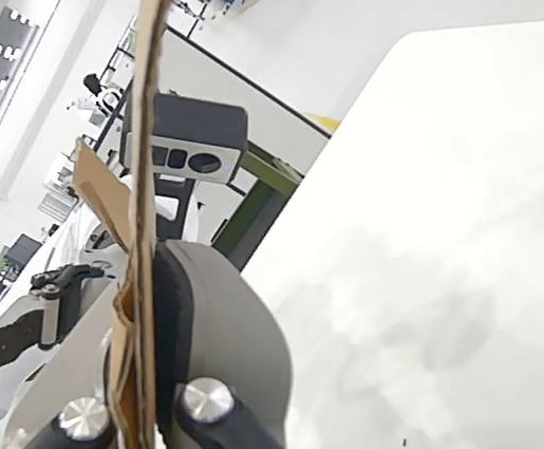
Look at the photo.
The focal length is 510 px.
What depth does the camera see the spot at pixel (7,223) at (centimetres)?
It's 551cm away.
Which one is more distant from the lens: the spot at pixel (106,8) or the spot at pixel (348,373)?
The spot at pixel (106,8), it's more distant.
What's the depth to the spot at pixel (195,47) (centimetres)?
Looks like 154cm.
Would the spot at pixel (280,142) be more than 60cm from the camera in this shot? Return a boolean.
True
What distance separates the spot at pixel (375,248) from the camera (centimetres)?
Roughly 44cm from the viewpoint.
What's the distance between the spot at pixel (7,223) and the spot at pixel (348,373) (centimetres)?
They're about 603cm apart.
